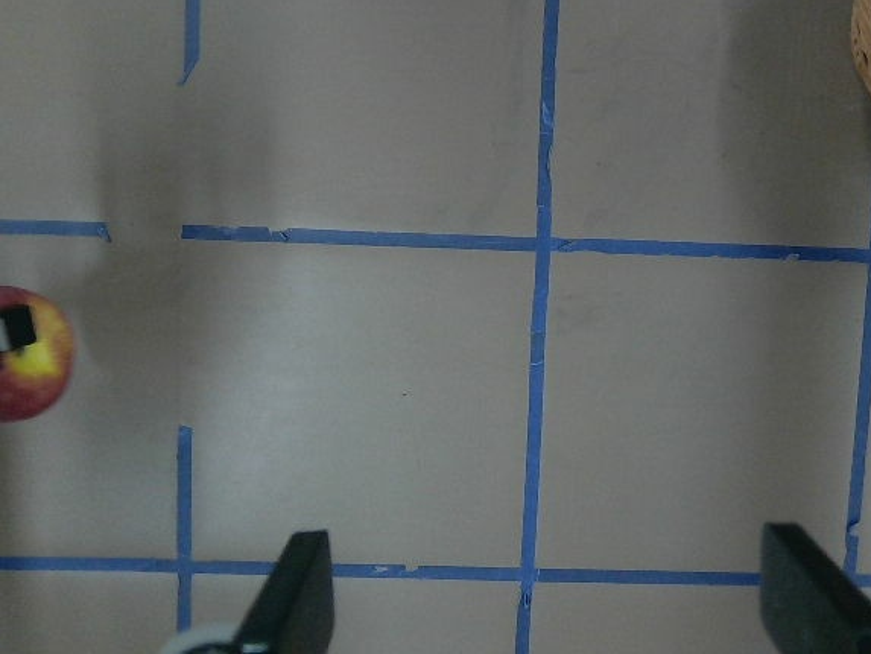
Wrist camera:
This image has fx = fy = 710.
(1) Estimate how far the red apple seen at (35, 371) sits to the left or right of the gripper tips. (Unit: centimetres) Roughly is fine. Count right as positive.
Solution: -28
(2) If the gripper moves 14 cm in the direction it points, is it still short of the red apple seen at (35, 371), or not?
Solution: yes
